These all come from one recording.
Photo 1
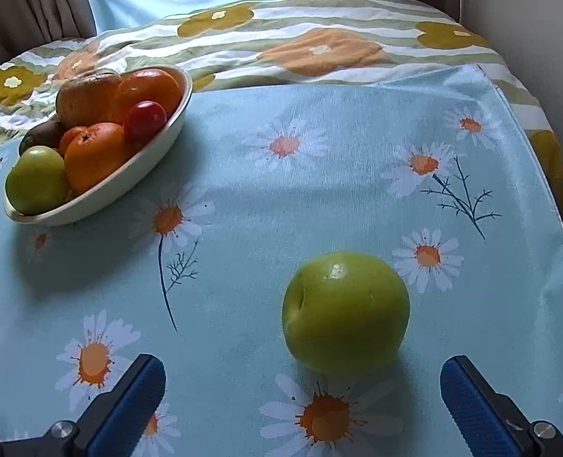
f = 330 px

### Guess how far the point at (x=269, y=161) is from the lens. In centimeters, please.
22.9

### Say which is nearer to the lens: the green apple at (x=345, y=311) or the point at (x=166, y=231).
green apple at (x=345, y=311)

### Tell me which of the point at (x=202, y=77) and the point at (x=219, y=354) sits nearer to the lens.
point at (x=219, y=354)

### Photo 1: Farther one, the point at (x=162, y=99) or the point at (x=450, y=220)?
point at (x=162, y=99)

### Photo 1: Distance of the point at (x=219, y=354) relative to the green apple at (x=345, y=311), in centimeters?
7.8

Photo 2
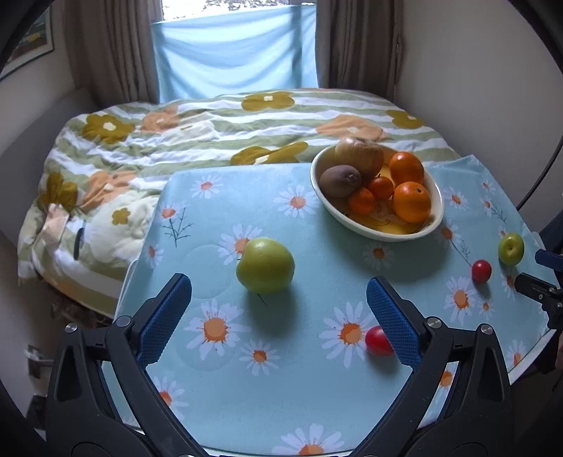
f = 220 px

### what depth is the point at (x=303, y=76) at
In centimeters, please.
133.5

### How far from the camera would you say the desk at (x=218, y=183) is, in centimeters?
33.1

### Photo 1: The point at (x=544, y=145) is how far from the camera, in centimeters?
40.8

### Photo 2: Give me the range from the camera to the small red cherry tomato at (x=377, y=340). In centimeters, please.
15.4

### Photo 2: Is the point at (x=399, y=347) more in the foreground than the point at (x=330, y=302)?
yes

